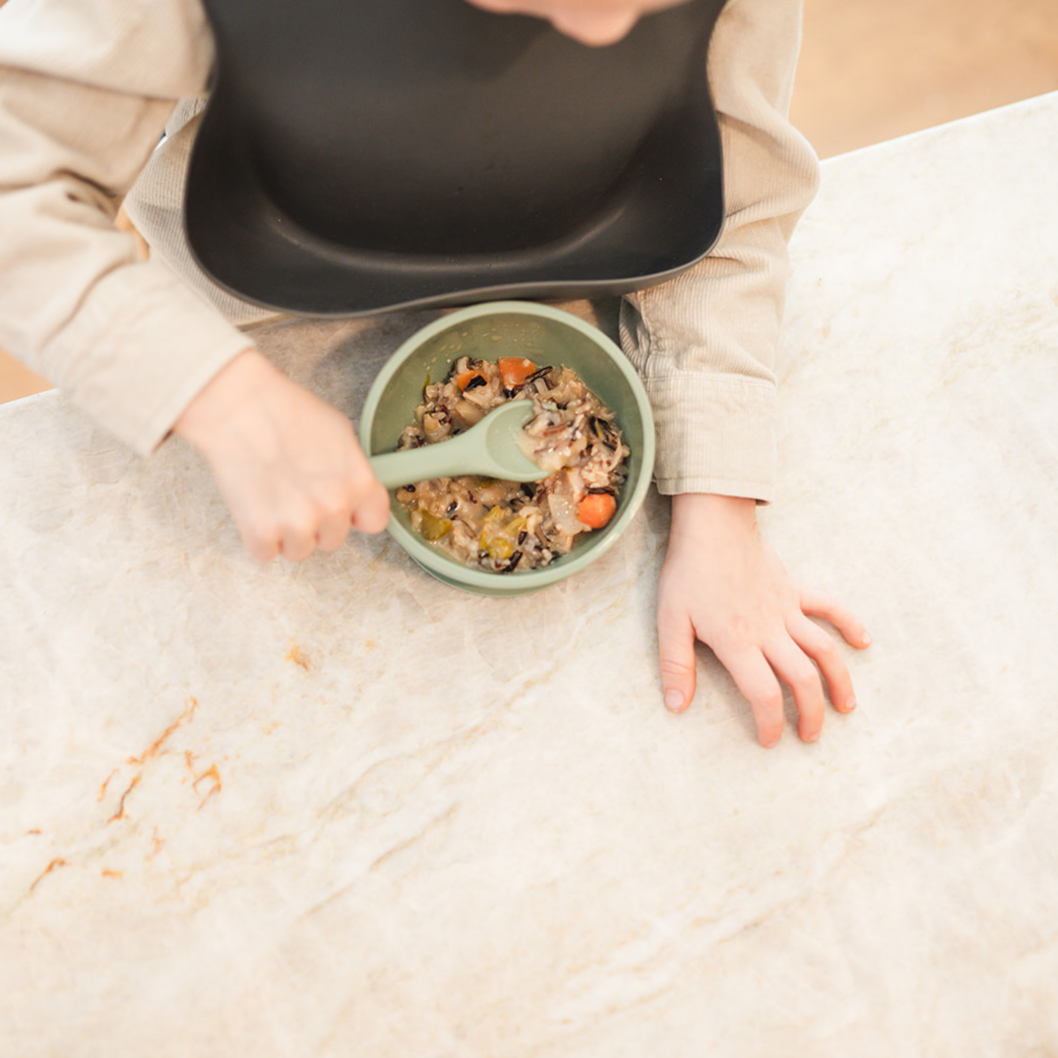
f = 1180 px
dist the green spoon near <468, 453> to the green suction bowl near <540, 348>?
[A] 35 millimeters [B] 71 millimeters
B
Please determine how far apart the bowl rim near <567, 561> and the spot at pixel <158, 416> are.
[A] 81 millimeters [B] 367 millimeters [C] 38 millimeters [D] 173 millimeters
D
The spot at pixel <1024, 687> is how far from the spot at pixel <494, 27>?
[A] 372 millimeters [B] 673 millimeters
A
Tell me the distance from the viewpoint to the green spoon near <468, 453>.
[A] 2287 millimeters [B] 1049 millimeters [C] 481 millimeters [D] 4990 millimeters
C
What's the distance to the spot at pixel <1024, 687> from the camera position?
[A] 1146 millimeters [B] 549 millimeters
B
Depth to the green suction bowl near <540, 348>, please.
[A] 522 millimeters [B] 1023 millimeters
A
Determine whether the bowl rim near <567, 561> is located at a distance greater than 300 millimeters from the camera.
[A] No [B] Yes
B
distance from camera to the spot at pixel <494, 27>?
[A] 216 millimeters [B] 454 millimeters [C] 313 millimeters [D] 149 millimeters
B
